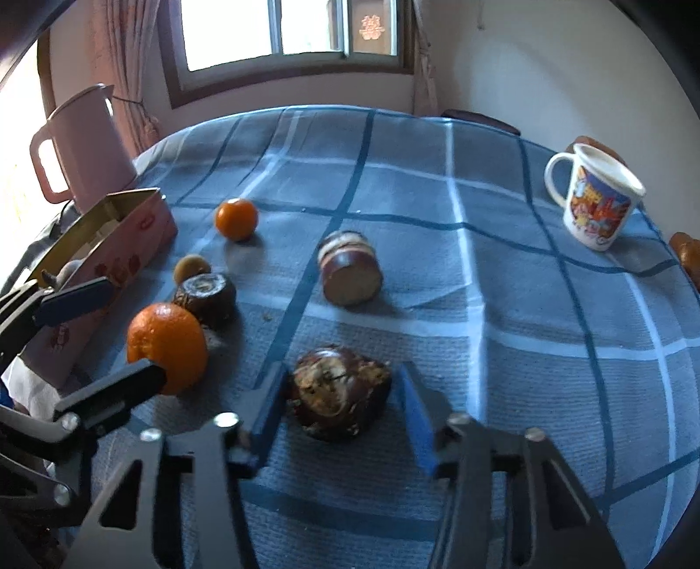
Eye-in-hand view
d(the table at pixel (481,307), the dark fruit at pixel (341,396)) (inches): 4
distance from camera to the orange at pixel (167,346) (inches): 4
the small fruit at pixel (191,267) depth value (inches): 6
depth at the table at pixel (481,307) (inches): 6
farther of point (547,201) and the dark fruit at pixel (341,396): point (547,201)
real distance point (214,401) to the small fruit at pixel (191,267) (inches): 3
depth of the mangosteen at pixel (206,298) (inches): 5
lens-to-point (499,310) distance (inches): 6
